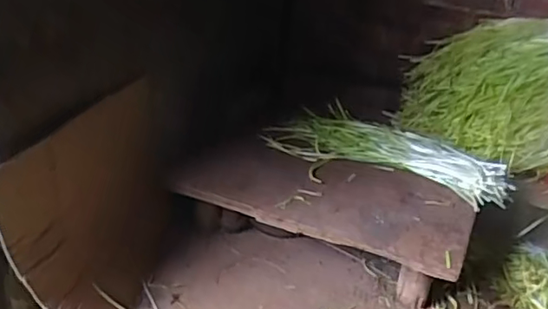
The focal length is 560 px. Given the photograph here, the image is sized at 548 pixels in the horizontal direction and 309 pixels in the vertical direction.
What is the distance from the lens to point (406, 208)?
130.1 cm

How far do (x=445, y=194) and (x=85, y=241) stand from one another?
0.846m

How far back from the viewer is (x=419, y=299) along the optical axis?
1.204 m

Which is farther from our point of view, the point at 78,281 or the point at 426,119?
the point at 426,119

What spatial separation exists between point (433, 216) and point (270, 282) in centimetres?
40.0

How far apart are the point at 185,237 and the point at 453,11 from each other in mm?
1458

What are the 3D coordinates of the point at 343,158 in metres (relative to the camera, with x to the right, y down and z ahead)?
(0.187, 0.010, 1.500)

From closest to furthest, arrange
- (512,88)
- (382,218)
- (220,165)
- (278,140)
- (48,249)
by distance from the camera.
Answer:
(48,249) < (382,218) < (220,165) < (278,140) < (512,88)

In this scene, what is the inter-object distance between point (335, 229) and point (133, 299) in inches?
16.78

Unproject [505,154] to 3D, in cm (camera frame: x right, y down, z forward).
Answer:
(67.3, 0.1, 163.3)

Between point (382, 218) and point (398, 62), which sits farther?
point (398, 62)

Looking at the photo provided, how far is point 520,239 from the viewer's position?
1.537 meters

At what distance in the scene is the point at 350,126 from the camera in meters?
1.620

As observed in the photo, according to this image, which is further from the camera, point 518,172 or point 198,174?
point 518,172

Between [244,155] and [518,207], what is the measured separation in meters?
0.723

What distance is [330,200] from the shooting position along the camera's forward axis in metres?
1.251

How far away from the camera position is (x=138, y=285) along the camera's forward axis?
1.142 meters

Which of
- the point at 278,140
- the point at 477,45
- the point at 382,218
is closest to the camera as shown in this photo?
the point at 382,218

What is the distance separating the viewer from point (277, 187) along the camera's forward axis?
1.299 m

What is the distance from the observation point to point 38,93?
928mm

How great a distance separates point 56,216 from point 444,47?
145.1 cm

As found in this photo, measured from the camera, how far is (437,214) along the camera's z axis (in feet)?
4.225

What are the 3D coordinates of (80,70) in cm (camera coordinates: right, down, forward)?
(-32.1, -13.9, 92.9)
